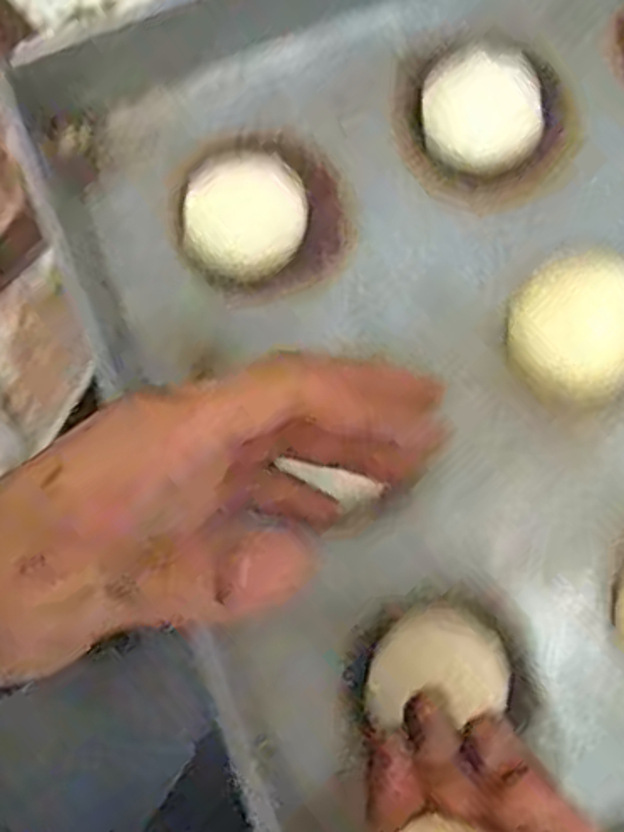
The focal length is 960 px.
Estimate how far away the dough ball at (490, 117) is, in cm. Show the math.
Endpoints: (482, 42), (482, 176)
True size ≈ 6.4 cm
Size in the image = 176 − 42 = 134 px
Depth = focal length × true size / size in the image = 960 × 6.4 / 134 = 45.9 cm
